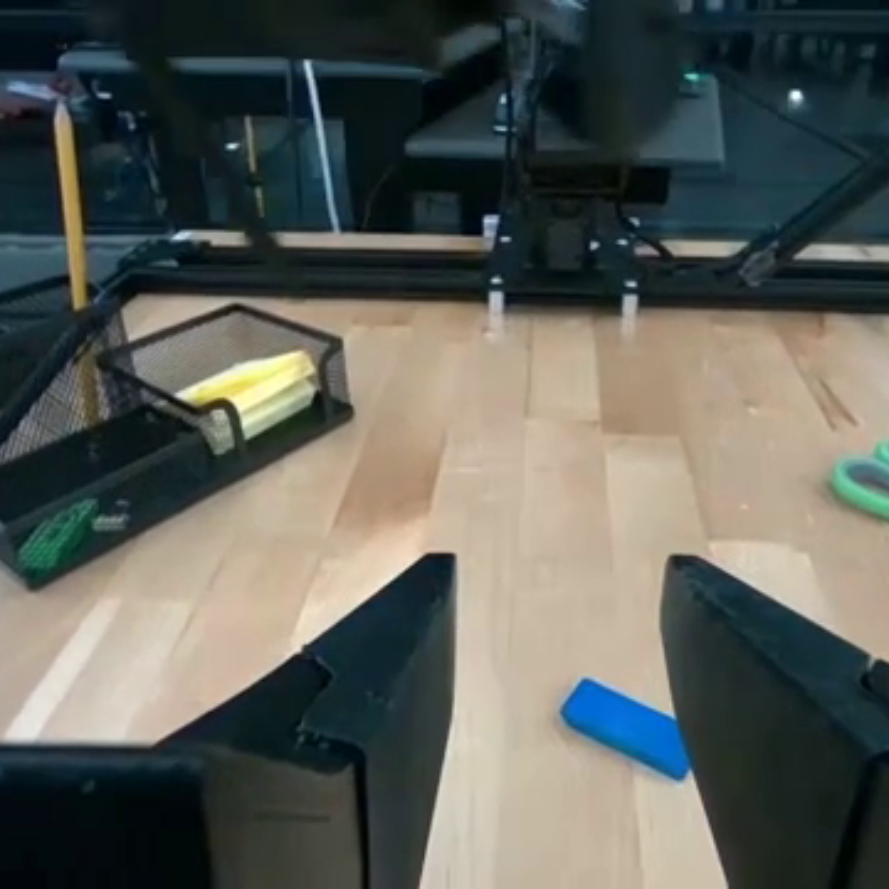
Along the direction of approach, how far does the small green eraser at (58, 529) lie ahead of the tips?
23.6 cm.
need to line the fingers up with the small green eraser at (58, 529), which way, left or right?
I'd say left.
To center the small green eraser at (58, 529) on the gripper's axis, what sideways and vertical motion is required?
You'd move 21.0 cm left and 10.4 cm down.
